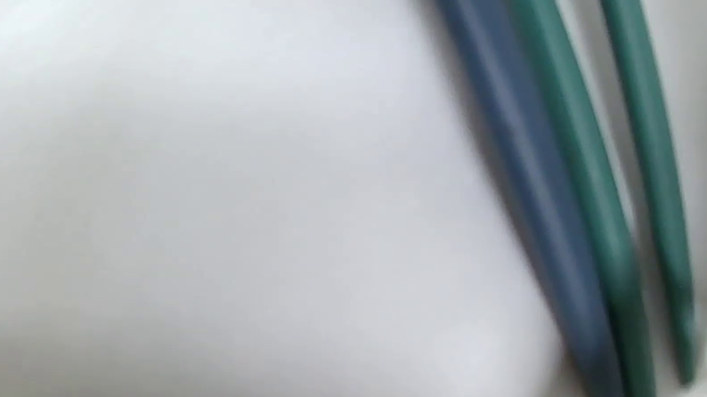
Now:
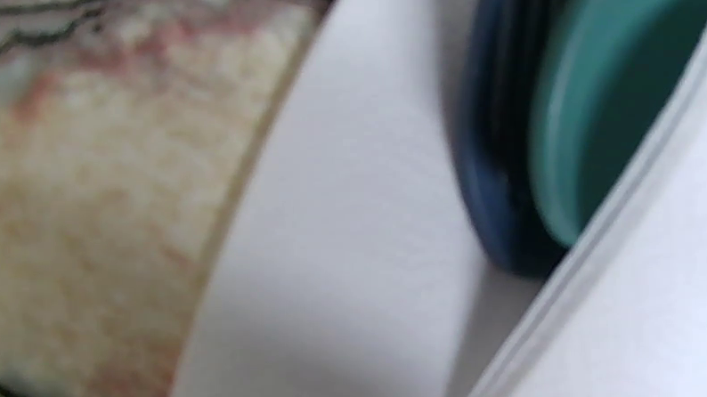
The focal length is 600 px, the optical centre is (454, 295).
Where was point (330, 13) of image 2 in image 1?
out of view
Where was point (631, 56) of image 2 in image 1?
out of view
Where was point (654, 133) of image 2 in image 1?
out of view
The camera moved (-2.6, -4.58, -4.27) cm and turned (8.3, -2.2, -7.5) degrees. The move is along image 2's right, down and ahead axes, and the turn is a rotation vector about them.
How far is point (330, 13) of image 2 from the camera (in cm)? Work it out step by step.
Same point in image 1: out of view, so can't triangulate
Depth by eye ≈ 6.0 cm
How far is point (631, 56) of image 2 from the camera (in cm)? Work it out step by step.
Same point in image 1: out of view, so can't triangulate
Depth by eye ≈ 7.3 cm
